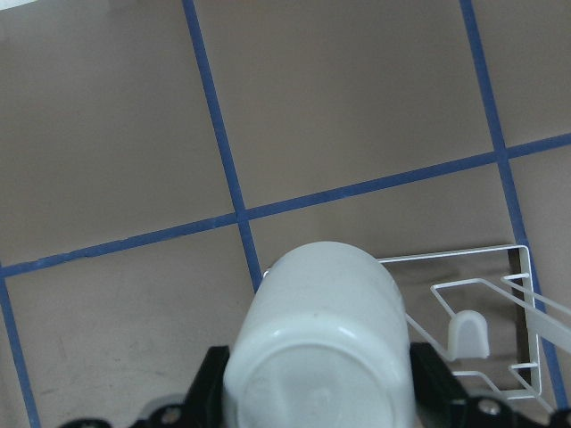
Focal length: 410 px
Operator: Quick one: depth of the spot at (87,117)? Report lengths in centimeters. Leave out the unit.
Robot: 37.9
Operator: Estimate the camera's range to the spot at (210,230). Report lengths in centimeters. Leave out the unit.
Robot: 37.5
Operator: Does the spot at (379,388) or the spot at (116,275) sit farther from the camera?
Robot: spot at (116,275)
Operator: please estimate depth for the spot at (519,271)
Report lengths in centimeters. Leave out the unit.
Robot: 36.1
